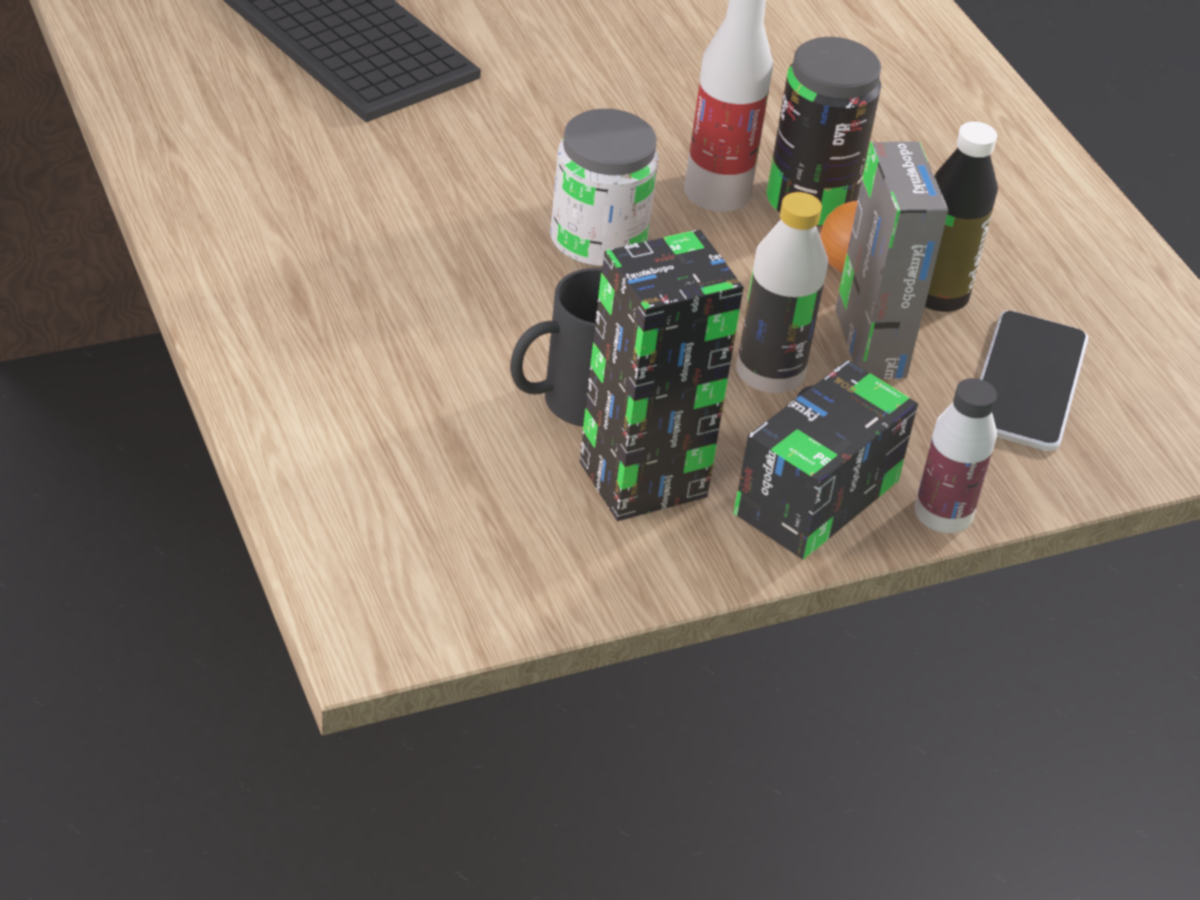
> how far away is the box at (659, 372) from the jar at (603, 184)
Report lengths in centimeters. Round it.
30 centimeters
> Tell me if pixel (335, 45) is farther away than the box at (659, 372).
yes
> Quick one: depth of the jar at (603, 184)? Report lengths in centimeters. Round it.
It's about 190 centimeters away.
